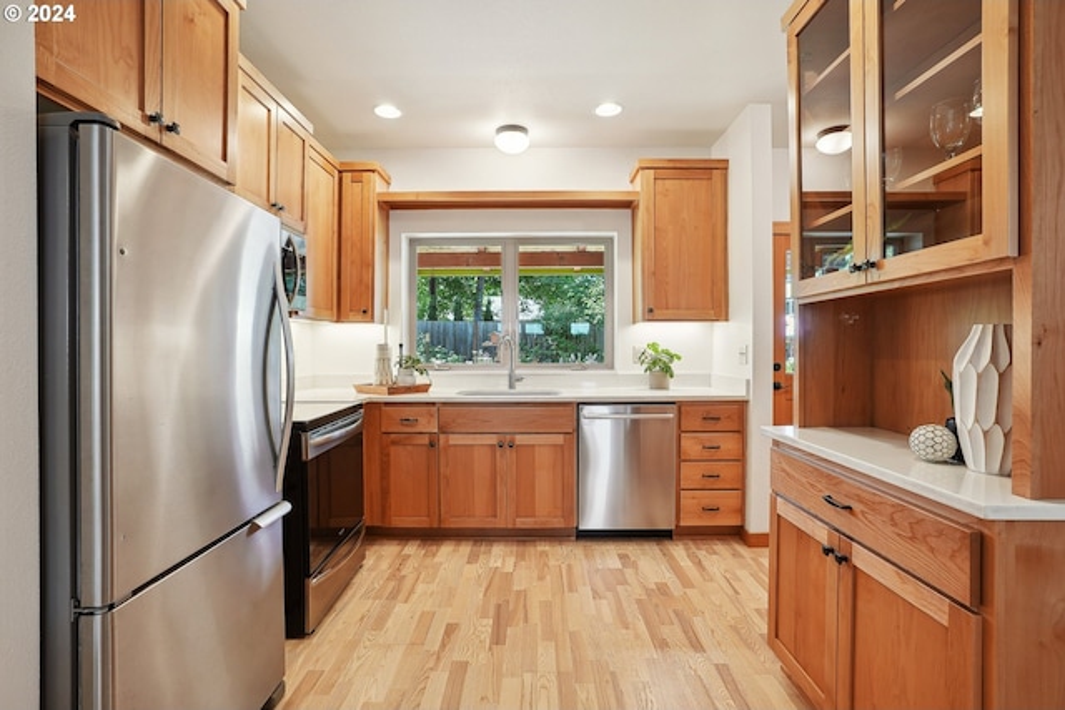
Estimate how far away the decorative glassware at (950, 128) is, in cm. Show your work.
Endpoints: (950, 99), (950, 157)
Physical size ≈ 14.4 cm
Size in pixels = 157 - 99 = 58 px
Focal length ≈ 550 px
Depth = focal length · physical size / size in pixels = 550 · 14.4 / 58 = 136.6 cm
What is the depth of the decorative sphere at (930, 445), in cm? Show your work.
Endpoints: (908, 443), (957, 443)
Physical size ≈ 12.7 cm
Size in pixels = 957 - 908 = 49 px
Depth = focal length · physical size / size in pixels = 550 · 12.7 / 49 = 142.6 cm
